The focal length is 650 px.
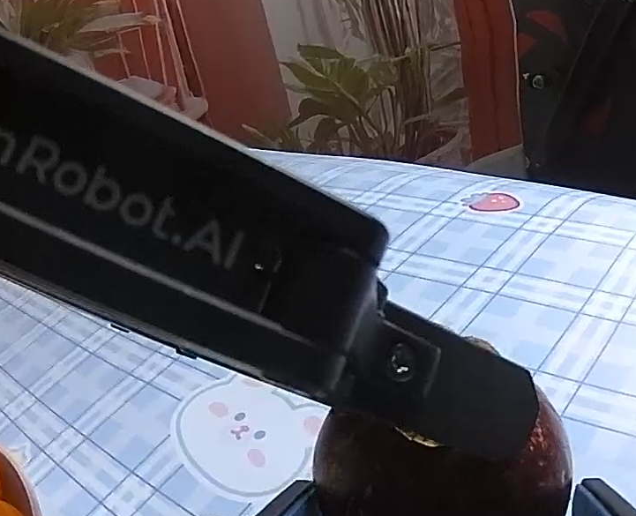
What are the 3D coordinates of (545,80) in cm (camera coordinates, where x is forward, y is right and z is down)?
(106.9, 37.8, -31.2)

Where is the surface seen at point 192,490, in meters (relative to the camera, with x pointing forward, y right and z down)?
(0.190, -0.039, 0.068)

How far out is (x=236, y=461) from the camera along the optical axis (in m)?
0.20

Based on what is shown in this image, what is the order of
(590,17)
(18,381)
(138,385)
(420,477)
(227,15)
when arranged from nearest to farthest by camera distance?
(420,477)
(138,385)
(18,381)
(227,15)
(590,17)

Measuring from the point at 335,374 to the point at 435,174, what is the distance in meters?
0.28

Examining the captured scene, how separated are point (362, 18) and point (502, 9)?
0.757ft

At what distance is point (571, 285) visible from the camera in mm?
229

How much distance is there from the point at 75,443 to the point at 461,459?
169mm

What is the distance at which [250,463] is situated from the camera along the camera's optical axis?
0.637ft

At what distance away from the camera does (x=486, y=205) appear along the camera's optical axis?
301mm

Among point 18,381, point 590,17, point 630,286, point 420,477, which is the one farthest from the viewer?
point 590,17

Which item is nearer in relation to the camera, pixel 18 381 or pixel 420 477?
pixel 420 477

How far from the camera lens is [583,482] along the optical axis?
0.12 meters

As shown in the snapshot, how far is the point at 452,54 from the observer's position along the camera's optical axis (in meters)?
0.97

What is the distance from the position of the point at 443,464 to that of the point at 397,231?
0.650ft

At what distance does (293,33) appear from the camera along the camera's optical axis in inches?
34.95

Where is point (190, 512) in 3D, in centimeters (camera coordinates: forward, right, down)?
(18.3, -4.0, 7.3)

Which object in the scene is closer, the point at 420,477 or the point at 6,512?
the point at 420,477

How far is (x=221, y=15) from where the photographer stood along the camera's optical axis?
847mm

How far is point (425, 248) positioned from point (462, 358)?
0.19m

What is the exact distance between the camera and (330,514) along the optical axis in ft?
0.39

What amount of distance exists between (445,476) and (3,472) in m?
0.16
